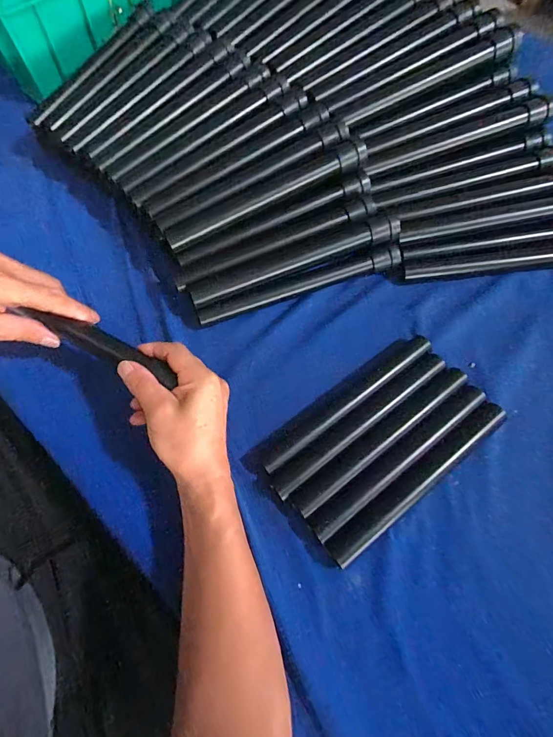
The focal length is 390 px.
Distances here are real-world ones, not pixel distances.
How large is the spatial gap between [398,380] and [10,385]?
0.418 meters

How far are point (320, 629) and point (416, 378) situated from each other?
0.855 feet

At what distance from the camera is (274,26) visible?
529 millimetres

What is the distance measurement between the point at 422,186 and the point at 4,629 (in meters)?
0.611

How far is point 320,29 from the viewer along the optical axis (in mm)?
519

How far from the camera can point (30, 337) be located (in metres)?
0.355

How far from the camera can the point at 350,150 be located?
0.442 m

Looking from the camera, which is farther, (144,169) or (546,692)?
(144,169)

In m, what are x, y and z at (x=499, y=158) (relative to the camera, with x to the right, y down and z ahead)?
(0.278, -0.262, 0.484)

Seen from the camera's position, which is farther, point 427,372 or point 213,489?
point 427,372

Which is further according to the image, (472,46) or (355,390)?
(472,46)

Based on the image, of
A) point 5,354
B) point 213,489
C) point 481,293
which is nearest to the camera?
point 213,489

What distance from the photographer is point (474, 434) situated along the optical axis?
380 mm

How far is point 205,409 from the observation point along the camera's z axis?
32.3 centimetres

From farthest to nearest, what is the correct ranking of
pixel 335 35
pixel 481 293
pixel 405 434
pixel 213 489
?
pixel 335 35, pixel 481 293, pixel 405 434, pixel 213 489

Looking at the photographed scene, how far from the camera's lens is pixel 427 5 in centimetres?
50.4

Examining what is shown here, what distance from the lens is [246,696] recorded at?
26.6 cm

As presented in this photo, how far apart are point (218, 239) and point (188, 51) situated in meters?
0.294

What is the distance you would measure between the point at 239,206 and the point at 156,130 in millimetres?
160

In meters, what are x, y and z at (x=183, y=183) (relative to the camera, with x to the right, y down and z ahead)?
(-0.108, -0.214, 0.450)

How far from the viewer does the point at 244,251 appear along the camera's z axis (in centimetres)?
44.2

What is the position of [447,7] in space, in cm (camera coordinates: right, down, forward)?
(22.0, -46.5, 50.0)

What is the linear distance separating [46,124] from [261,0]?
34.2 cm
